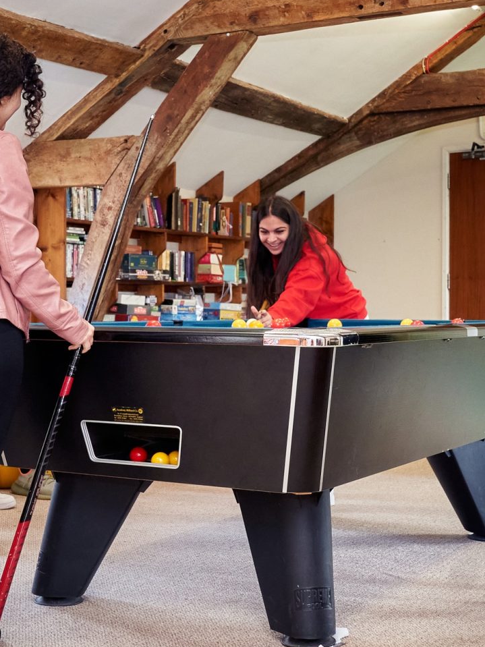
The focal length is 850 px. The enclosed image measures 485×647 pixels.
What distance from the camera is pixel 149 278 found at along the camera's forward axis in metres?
7.19

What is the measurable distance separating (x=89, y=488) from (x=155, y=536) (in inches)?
38.2

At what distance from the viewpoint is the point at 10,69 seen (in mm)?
2013

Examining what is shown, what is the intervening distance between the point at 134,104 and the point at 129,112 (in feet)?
0.27

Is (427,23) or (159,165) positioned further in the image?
(427,23)

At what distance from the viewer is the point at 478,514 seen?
3.27 meters

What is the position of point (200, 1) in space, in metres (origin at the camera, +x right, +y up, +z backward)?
(-0.28, 2.13, -5.63)

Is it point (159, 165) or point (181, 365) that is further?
point (159, 165)

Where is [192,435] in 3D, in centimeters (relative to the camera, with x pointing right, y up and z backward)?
(-12, -28, -210)

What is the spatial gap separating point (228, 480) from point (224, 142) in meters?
5.68

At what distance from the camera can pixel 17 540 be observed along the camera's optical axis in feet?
6.96

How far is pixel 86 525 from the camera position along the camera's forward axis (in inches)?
99.1

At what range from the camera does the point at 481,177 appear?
8.38m

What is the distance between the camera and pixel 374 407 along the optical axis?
218 centimetres

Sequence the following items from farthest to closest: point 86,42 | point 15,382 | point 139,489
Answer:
point 86,42, point 139,489, point 15,382

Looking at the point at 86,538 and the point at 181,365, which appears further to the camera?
the point at 86,538

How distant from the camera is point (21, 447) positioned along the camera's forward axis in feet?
7.87

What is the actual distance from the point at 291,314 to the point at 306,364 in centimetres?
147

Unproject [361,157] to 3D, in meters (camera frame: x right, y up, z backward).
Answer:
(1.22, 1.71, -8.72)

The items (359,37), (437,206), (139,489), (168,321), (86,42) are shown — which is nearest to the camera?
(139,489)

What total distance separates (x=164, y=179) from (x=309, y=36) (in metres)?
1.75

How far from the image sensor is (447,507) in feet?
13.0

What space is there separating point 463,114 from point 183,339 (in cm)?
635
